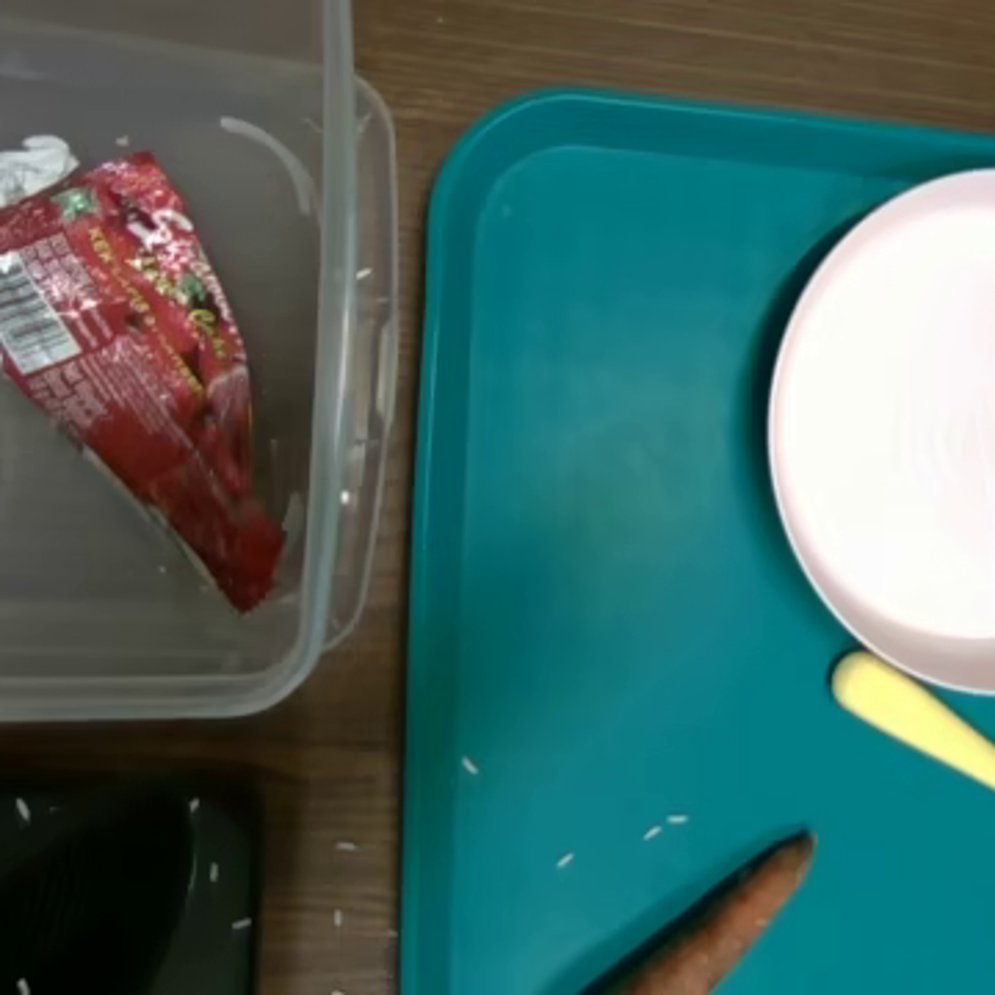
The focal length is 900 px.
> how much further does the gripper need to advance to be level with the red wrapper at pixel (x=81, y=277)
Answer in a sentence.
The axial distance from the jaws to the red wrapper at pixel (x=81, y=277) is 19.1 cm.
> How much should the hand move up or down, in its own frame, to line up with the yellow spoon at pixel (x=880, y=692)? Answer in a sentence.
The TCP, moving up or down in the gripper's frame to center on the yellow spoon at pixel (x=880, y=692), needs to go 13.2 cm down.
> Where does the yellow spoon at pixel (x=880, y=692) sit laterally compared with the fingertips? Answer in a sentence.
The arm's lateral step to align the jaws with the yellow spoon at pixel (x=880, y=692) is 9.3 cm right.
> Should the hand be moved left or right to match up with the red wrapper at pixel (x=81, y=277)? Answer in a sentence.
To grasp the red wrapper at pixel (x=81, y=277), the jaws have to slide left.
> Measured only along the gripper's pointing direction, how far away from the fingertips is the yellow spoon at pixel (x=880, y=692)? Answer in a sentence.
Only counting the approach direction, the yellow spoon at pixel (x=880, y=692) is forward of the fingertip plane by 18.9 cm.
